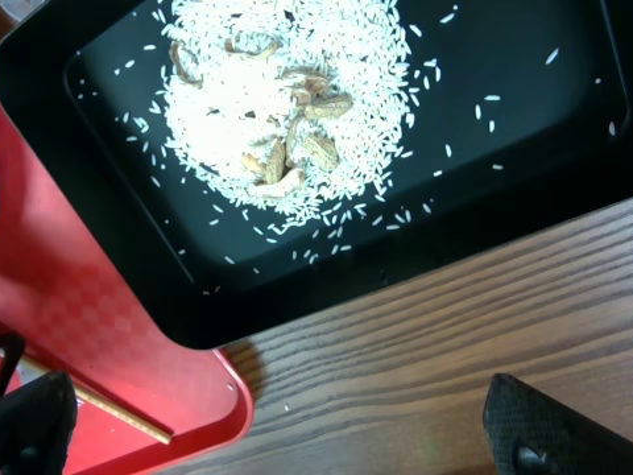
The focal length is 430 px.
For a student exercise: find the displacement, in the gripper frame, from the fingertips to the black tray seen at (631, 41). I need it in millimetres. No need to be exact.
Right by 149 mm, up by 72 mm, forward by 128 mm.
Does reaching the red tray seen at (41, 285) mean moving the hand left or right?
Left.
How far forward along the gripper's axis does the red tray seen at (41, 285) sit relative to the gripper's fingertips, in millimetres? No need to be exact.
Roughly 186 mm.
